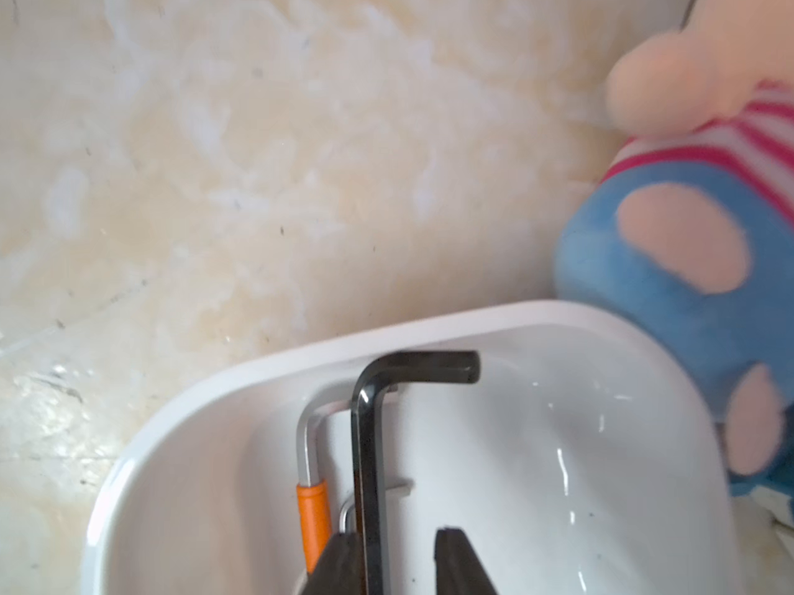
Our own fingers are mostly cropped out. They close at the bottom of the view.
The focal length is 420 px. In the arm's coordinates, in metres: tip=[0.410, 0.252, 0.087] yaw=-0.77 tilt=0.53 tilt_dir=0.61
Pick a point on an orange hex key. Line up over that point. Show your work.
Orange hex key: at (312, 515)
Going straight down, the gripper lands at: (382, 482)
Offset right in the image: about -0.026 m
Offset up in the image: about -0.007 m
Image right, in the arm's axes = (cos(yaw), sin(yaw)) = (cos(-0.77), sin(-0.77)) = (0.718, -0.696)
Image up, in the arm's axes = (-sin(yaw), cos(yaw)) = (0.696, 0.718)
Move = offset right * image right + offset up * image up = -0.026 * (0.718, -0.696) + (-0.007) * (0.696, 0.718) = (-0.024, 0.013) m
Goal = tip + move = (0.410, 0.252) + (-0.024, 0.013) = (0.386, 0.265) m
Distance to move = sqrt((-0.024)^2 + 0.013^2) = 0.027 m
Already lined up (within 0.02 m)? 0.027 >= 0.02, so no
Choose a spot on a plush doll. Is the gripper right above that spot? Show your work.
Plush doll: at (729, 249)
Going straight down, the gripper lands at: (382, 482)
Offset right in the image: about 0.079 m
Offset up in the image: about 0.071 m
Image right, in the arm's axes = (cos(yaw), sin(yaw)) = (cos(-0.77), sin(-0.77)) = (0.718, -0.696)
Image up, in the arm's axes = (-sin(yaw), cos(yaw)) = (0.696, 0.718)
Move = offset right * image right + offset up * image up = 0.079 * (0.718, -0.696) + 0.071 * (0.696, 0.718) = (0.106, -0.004) m
Goal = tip + move = (0.410, 0.252) + (0.106, -0.004) = (0.516, 0.248) m
Distance to move = sqrt(0.106^2 + (-0.004)^2) = 0.106 m
Lined up (within 0.02 m)? 0.106 >= 0.02, so no
